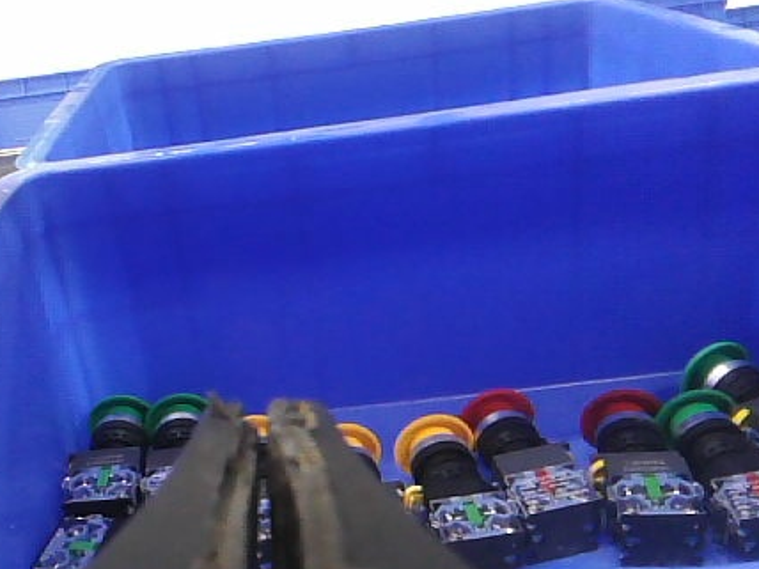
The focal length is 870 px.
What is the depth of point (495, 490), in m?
0.38
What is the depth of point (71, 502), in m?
0.39
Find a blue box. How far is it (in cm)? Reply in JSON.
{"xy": [573, 48], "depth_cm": 73.0}
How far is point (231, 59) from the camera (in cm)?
73.5
